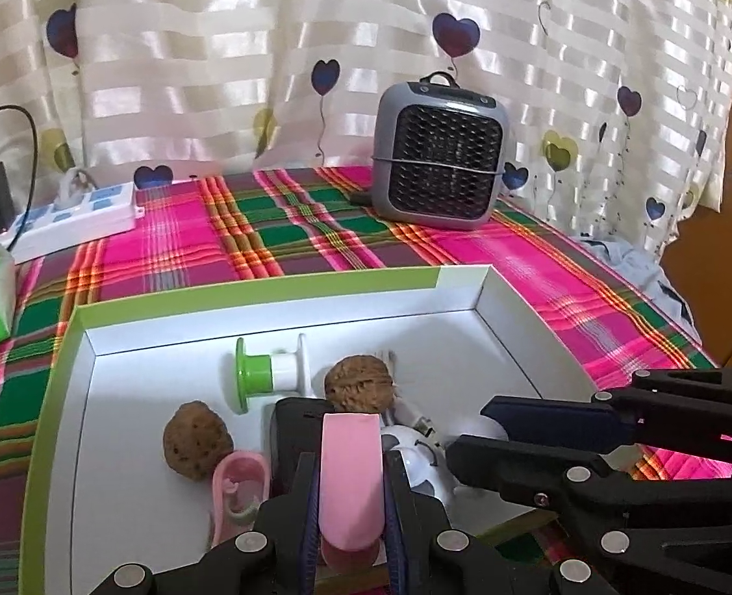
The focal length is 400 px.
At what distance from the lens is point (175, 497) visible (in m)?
0.129

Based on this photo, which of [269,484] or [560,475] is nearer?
[560,475]

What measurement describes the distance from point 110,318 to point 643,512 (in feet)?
0.750

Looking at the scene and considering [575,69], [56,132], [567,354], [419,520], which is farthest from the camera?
[575,69]

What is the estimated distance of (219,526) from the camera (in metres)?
0.108

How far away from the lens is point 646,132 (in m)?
0.619

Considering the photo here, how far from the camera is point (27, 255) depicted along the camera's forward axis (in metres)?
0.262

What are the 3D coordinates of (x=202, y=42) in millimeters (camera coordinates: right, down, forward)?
(-161, -273, 329)

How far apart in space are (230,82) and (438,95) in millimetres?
223

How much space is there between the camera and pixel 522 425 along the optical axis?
13.5cm

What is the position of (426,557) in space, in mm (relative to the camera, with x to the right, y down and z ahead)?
(13, 52, 68)

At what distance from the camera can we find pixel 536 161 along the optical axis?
1.881 ft

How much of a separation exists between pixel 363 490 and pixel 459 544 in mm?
35

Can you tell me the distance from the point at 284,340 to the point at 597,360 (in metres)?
0.206

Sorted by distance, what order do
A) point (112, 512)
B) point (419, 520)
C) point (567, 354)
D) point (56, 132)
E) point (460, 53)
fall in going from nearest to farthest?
point (419, 520) < point (112, 512) < point (567, 354) < point (56, 132) < point (460, 53)

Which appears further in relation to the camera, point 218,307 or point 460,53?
point 460,53

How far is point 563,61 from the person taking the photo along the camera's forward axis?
50.0 centimetres

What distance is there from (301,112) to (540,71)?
1.102ft

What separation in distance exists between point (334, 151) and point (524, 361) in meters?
0.374

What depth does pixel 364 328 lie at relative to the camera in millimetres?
227

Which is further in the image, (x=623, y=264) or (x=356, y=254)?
(x=623, y=264)

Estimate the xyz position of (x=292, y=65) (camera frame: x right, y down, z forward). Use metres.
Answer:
(-0.074, -0.255, 0.376)

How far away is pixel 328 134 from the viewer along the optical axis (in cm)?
46.5
